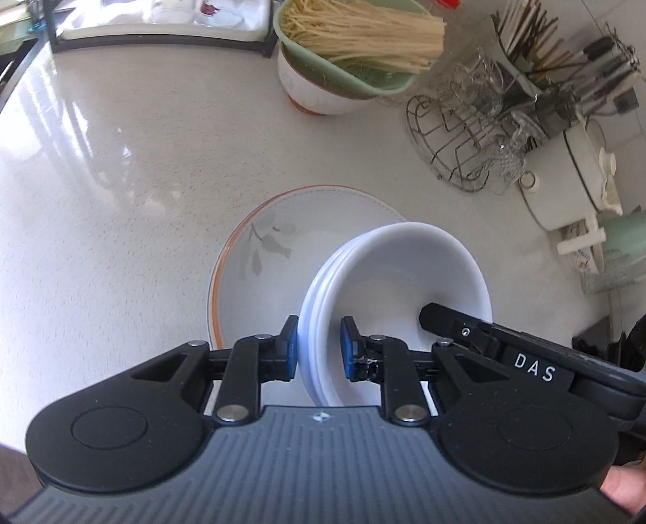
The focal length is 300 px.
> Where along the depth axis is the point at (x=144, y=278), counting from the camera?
Depth: 198 mm.
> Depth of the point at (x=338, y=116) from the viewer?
Its depth is about 322 mm.
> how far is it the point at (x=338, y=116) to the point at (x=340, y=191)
roughly 143 mm
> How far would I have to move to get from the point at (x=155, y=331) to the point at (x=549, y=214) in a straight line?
About 616 mm, straight-line.
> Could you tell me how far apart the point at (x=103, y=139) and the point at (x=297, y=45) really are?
roughly 188 mm
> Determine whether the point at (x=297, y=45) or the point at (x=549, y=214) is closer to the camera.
The point at (x=297, y=45) is closest.
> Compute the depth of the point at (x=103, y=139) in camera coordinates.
That's 204 mm.
